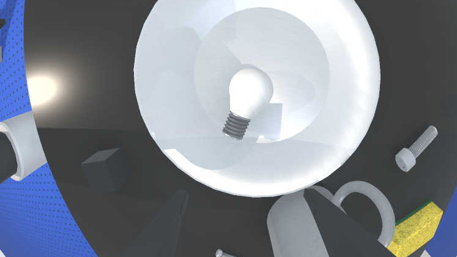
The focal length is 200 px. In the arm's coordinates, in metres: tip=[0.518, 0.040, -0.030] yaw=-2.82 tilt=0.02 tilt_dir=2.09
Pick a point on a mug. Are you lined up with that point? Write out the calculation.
Mug: pixel (305, 239)
Spot straight below the gripper: (240, 149)
Gap right in the picture ≈ 0.047 m
Gap up in the picture ≈ -0.049 m
Picture right, in the arm's axes = (cos(yaw), sin(yaw)) = (cos(-2.82), sin(-2.82)) = (-0.949, -0.316)
Picture up, in the arm's axes = (-sin(yaw), cos(yaw)) = (0.316, -0.949)
Move = gap right × picture right + gap up × picture up = 0.047 × (-0.949, -0.316) + (-0.049) × (0.316, -0.949) = (-0.060, 0.032) m
New position = tip + move = (0.518, 0.040) + (-0.060, 0.032) = (0.458, 0.072) m
Distance to move = √((-0.060)² + 0.032²) = 0.068 m
Lined up (within 0.02 m)? 0.068 ≥ 0.02, so no
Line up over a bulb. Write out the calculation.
Bulb: pixel (246, 100)
Spot straight below the gripper: (240, 149)
Gap right in the picture ≈ 0.001 m
Gap up in the picture ≈ 0.045 m
Picture right, in the arm's axes = (cos(yaw), sin(yaw)) = (cos(-2.82), sin(-2.82)) = (-0.949, -0.316)
Picture up, in the arm's axes = (-sin(yaw), cos(yaw)) = (0.316, -0.949)
Move = gap right × picture right + gap up × picture up = 0.001 × (-0.949, -0.316) + 0.045 × (0.316, -0.949) = (0.013, -0.043) m
New position = tip + move = (0.518, 0.040) + (0.013, -0.043) = (0.531, -0.003) m
Distance to move = √(0.013² + (-0.043)²) = 0.045 m
Lined up before the move (within 0.02 m)? 0.045 ≥ 0.02, so no
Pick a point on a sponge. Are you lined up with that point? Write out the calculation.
Sponge: pixel (415, 229)
Spot straight below the gripper: (240, 149)
Gap right in the picture ≈ 0.262 m
Gap up in the picture ≈ -0.120 m
Picture right, in the arm's axes = (cos(yaw), sin(yaw)) = (cos(-2.82), sin(-2.82)) = (-0.949, -0.316)
Picture up, in the arm's axes = (-sin(yaw), cos(yaw)) = (0.316, -0.949)
Move = gap right × picture right + gap up × picture up = 0.262 × (-0.949, -0.316) + (-0.120) × (0.316, -0.949) = (-0.287, 0.031) m
New position = tip + move = (0.518, 0.040) + (-0.287, 0.031) = (0.231, 0.071) m
Distance to move = √((-0.287)² + 0.031²) = 0.289 m
Lined up (within 0.02 m)? 0.289 ≥ 0.02, so no
